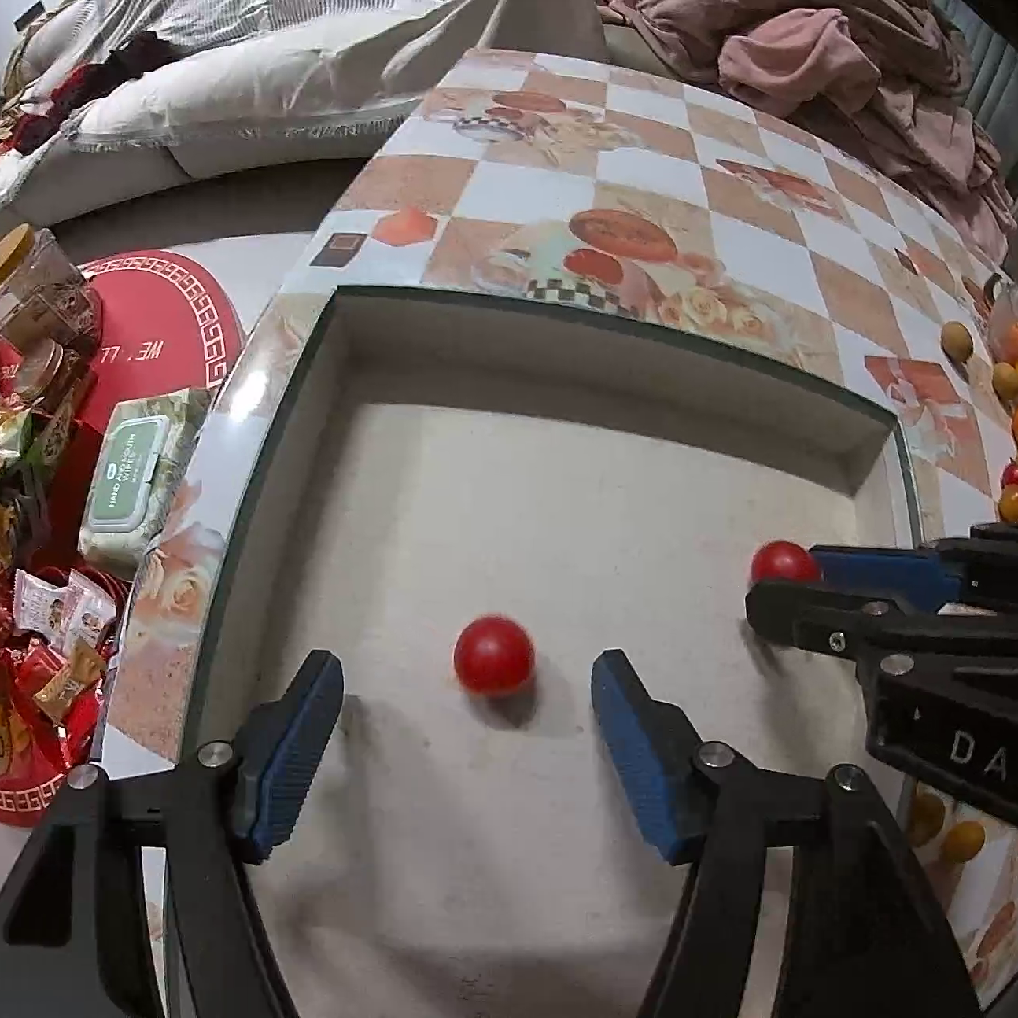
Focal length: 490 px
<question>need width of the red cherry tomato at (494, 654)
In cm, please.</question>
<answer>2.1 centimetres</answer>
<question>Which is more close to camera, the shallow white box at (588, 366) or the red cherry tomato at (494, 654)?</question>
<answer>the red cherry tomato</answer>
